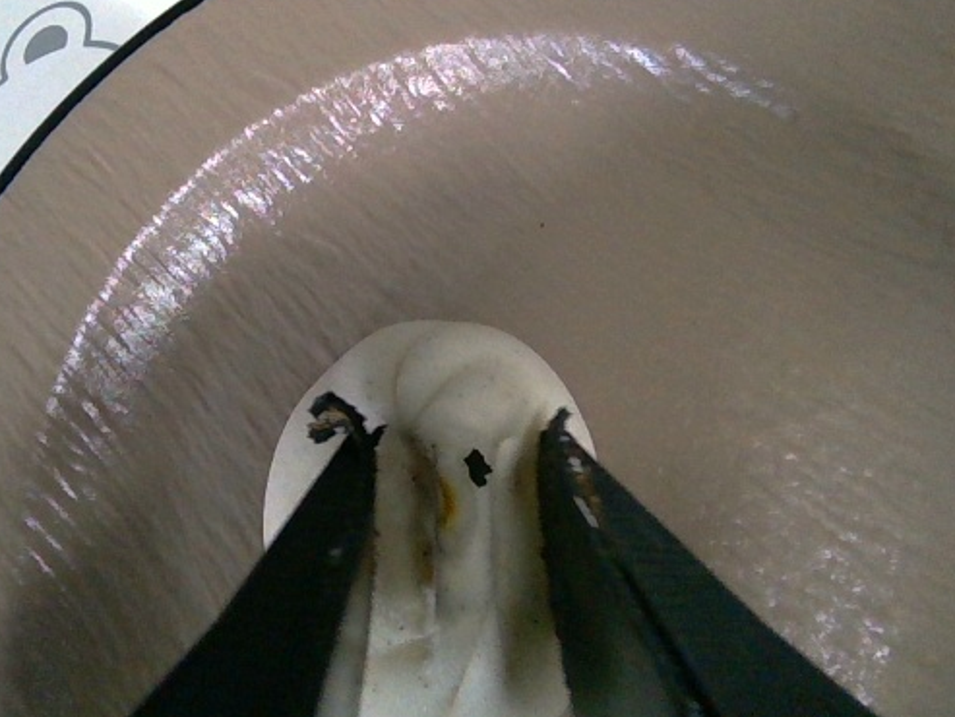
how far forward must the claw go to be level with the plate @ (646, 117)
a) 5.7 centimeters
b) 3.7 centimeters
a

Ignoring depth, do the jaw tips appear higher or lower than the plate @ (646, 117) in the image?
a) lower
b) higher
a

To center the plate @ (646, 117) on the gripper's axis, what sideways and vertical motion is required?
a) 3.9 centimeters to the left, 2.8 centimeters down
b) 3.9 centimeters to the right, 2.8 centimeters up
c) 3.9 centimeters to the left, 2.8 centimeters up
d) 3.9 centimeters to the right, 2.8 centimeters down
b

